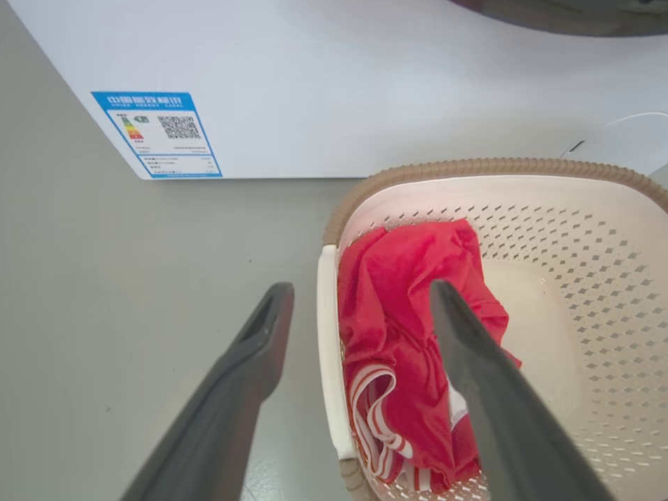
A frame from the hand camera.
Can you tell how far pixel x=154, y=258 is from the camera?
0.347m

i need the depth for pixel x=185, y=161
0.329m

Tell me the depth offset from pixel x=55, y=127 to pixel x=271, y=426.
-0.100m

